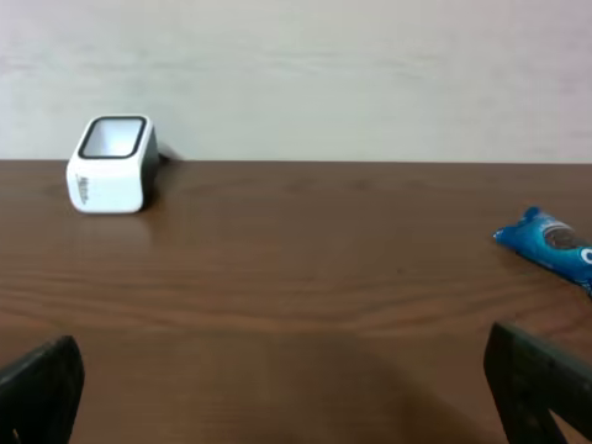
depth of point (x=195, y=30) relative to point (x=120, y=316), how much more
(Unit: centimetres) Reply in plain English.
Around 19.0 centimetres, I think.
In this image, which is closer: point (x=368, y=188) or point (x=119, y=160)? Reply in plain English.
Point (x=119, y=160) sits closer.
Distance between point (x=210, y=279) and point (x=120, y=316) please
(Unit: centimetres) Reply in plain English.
Roughly 8.5 centimetres.
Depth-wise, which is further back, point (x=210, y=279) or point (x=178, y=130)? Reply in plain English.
Point (x=178, y=130), it's more distant.
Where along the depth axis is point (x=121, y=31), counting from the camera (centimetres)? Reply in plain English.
Roughly 52.1 centimetres.
